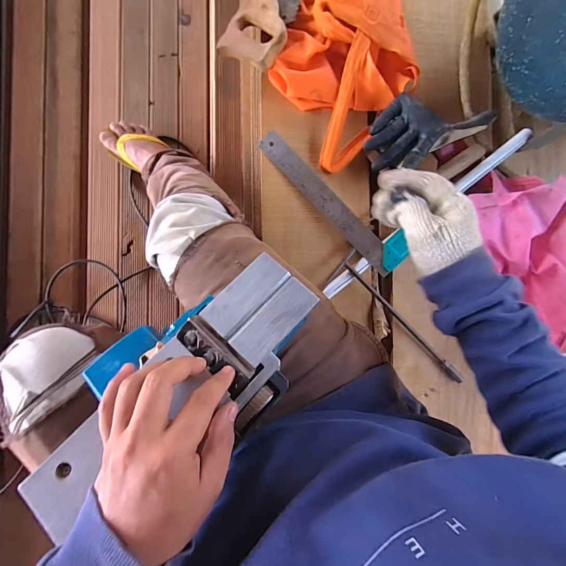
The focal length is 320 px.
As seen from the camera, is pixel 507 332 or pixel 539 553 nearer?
pixel 539 553

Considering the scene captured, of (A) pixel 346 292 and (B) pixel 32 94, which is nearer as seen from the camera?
(A) pixel 346 292

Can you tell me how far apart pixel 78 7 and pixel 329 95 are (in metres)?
0.769

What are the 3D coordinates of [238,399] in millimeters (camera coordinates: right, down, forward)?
(-39, 100, 279)

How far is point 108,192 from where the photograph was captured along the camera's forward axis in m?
0.790

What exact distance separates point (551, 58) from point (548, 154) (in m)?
0.234

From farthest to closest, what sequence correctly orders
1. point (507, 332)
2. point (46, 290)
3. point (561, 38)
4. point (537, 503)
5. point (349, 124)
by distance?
1. point (46, 290)
2. point (349, 124)
3. point (561, 38)
4. point (507, 332)
5. point (537, 503)

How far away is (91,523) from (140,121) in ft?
2.736

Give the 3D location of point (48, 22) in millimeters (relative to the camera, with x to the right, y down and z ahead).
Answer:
(-577, -641, 797)

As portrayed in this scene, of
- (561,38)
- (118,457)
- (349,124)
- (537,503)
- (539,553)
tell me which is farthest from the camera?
(349,124)

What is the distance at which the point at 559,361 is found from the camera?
30.9 centimetres

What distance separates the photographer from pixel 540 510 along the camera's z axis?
0.184 m

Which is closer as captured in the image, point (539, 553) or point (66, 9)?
point (539, 553)

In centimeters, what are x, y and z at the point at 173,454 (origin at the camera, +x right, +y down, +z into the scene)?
(-7.3, 11.4, 21.6)

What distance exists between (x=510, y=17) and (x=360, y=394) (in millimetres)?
570

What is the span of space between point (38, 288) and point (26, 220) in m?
0.164

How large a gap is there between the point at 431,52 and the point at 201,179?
1.572 ft

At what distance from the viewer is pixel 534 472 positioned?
202mm

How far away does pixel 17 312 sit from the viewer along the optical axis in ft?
2.457

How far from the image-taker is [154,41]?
0.820 m

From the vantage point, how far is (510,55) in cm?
47.7

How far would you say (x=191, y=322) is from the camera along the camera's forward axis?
0.304 m

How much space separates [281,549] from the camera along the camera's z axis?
21.2 cm
